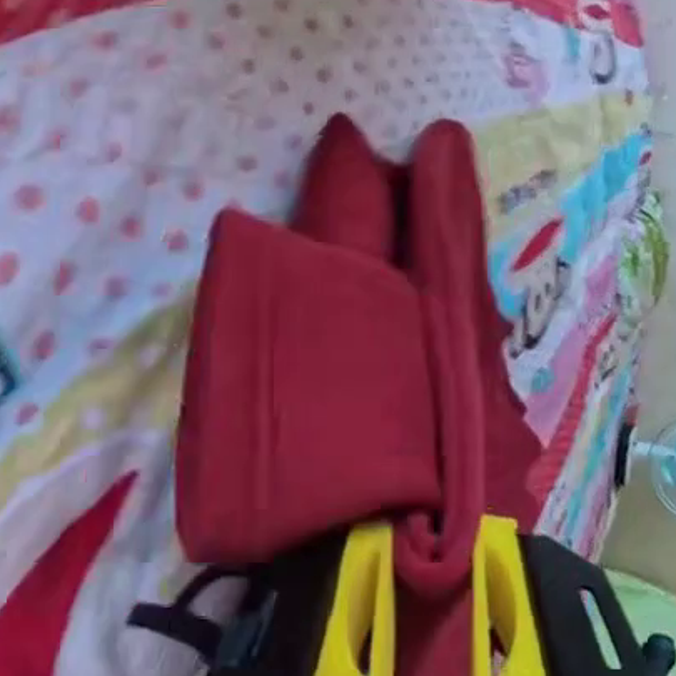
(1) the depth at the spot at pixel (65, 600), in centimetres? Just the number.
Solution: 12.3
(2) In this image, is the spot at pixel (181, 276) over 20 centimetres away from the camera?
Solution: Nope.
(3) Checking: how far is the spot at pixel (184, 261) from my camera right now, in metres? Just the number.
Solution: 0.167
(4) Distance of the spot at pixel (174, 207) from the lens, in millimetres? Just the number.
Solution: 162
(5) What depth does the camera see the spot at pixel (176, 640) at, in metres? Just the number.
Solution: 0.151
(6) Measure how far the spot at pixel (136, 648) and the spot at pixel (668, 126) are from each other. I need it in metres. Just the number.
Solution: 1.381
